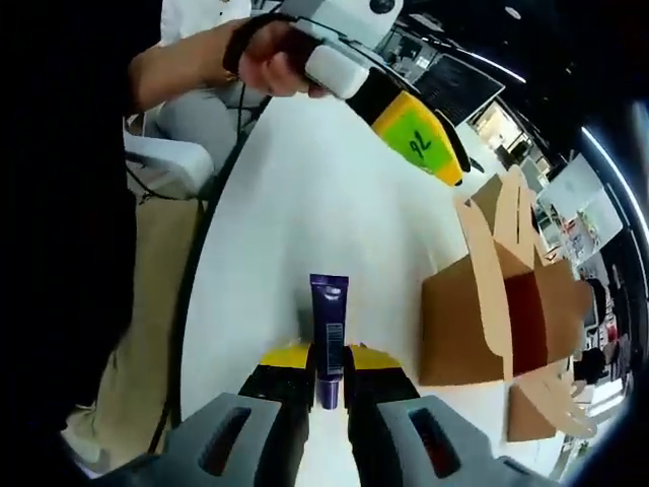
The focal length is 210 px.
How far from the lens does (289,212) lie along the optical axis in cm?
16.7

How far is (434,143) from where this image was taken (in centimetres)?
7.9

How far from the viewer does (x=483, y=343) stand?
9.0 cm

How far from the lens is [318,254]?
0.517ft

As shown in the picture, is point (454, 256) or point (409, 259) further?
point (454, 256)

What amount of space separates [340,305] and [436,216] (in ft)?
0.659

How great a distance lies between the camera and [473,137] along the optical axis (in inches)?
30.31

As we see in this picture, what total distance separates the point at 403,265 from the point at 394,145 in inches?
4.67

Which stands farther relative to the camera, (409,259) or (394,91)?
(409,259)

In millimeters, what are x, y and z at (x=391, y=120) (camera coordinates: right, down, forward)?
(28, -56, 81)

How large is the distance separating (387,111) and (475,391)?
24.9cm

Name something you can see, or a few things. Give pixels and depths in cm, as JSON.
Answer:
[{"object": "single purple tube", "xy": [328, 325], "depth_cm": 10.6}]

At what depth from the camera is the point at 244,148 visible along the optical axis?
18.6 centimetres

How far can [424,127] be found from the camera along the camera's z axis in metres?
0.077

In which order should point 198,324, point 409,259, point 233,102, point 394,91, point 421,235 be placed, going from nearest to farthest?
1. point 394,91
2. point 198,324
3. point 409,259
4. point 421,235
5. point 233,102

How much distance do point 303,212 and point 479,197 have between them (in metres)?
0.287

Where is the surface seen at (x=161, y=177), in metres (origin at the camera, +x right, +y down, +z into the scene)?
(-0.267, -0.108, 0.251)

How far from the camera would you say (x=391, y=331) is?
0.146m
